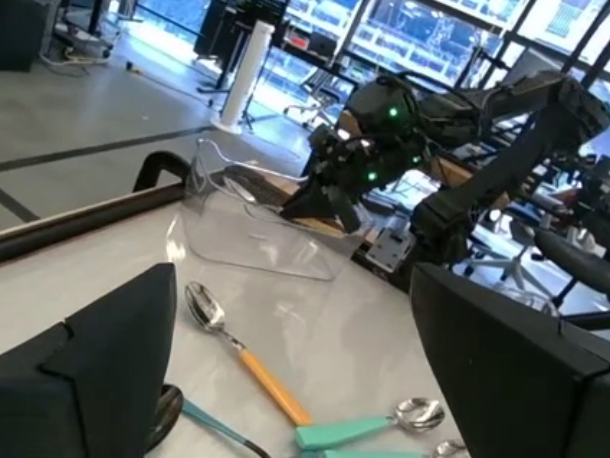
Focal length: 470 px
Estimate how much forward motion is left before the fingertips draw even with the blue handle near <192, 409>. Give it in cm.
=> The blue handle near <192, 409> is 21.0 cm ahead.
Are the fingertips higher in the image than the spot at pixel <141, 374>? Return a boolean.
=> True.
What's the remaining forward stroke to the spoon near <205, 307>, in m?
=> That'd be 0.328 m.
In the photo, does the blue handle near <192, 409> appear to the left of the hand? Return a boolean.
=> true
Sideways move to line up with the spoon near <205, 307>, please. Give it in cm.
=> Approximately 6.1 cm left.
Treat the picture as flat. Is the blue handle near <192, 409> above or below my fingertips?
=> The blue handle near <192, 409> appears below the fingertips in the picture.
